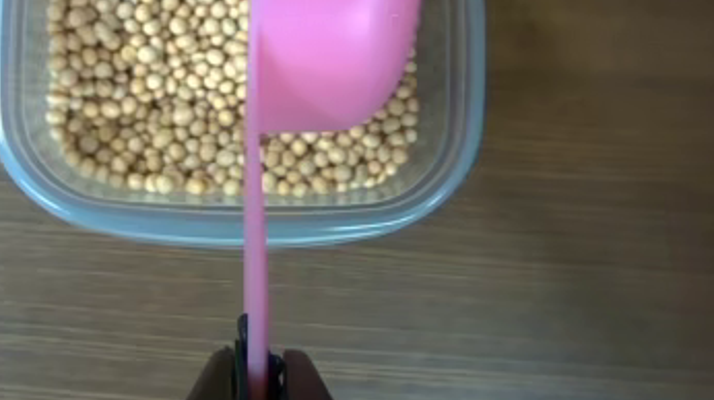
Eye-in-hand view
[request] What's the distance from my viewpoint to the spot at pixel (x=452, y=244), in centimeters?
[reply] 30.8
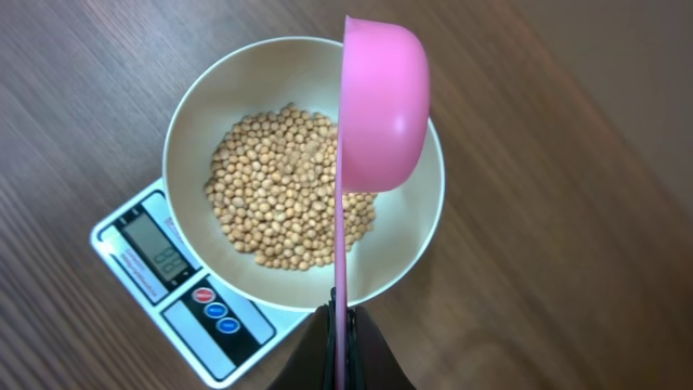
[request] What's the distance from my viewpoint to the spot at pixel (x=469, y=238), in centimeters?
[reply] 33.7
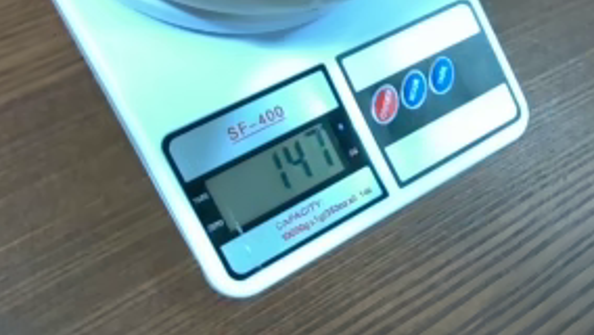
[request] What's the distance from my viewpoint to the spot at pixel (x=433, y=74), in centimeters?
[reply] 27.0
